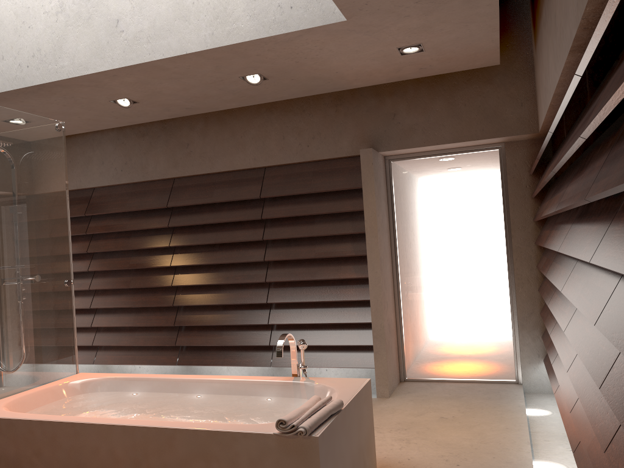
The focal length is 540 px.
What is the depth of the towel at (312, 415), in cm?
232.0
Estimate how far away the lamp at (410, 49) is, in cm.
357.2
